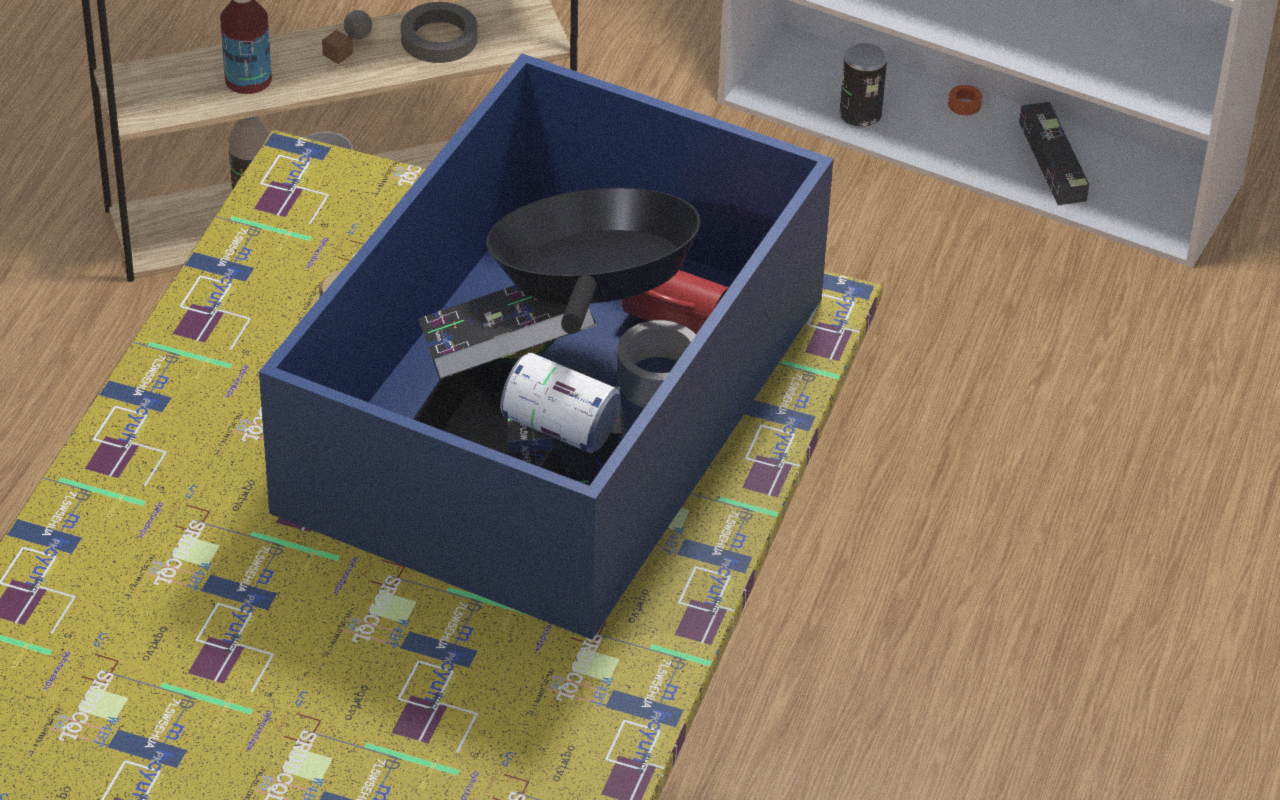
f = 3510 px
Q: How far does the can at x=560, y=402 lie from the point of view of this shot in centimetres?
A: 370
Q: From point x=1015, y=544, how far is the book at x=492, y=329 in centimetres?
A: 125
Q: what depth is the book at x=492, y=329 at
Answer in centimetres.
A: 385
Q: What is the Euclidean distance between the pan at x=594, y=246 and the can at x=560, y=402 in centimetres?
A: 32
